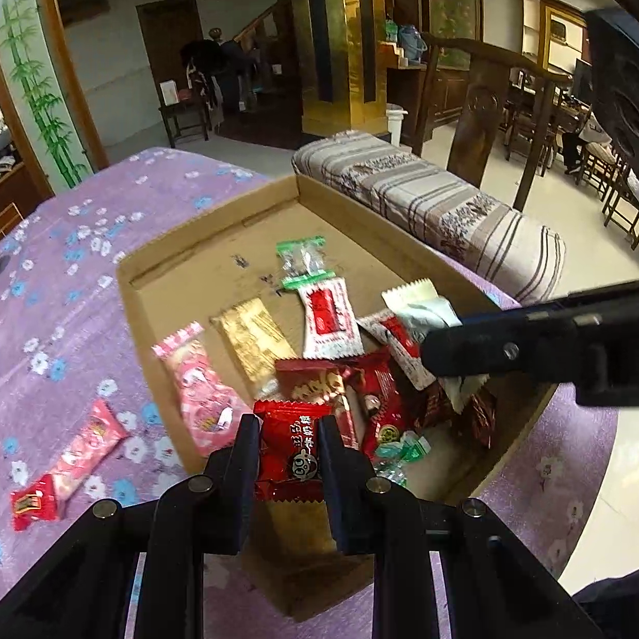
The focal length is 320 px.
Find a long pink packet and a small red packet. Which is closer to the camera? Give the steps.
Long pink packet: at (212, 407), depth ≈ 19.0 cm
Small red packet: at (332, 332), depth ≈ 21.2 cm
Compare the depths: 19.0 < 21.2
Answer: long pink packet
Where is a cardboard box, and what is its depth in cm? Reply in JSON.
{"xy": [217, 260], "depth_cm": 28.8}
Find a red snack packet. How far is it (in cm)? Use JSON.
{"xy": [289, 423], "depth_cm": 11.5}
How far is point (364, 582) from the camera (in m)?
0.11
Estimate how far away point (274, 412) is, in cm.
11.7
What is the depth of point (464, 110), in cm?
61.2
